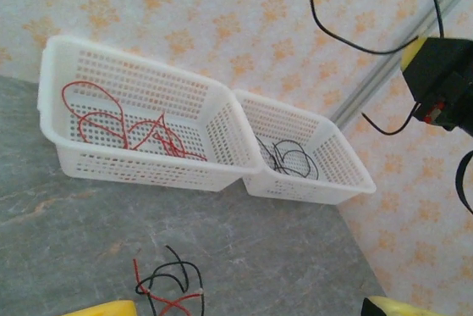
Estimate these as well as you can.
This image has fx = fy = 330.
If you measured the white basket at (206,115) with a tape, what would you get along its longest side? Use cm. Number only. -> 35.6
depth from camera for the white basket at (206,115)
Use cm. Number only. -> 73.2
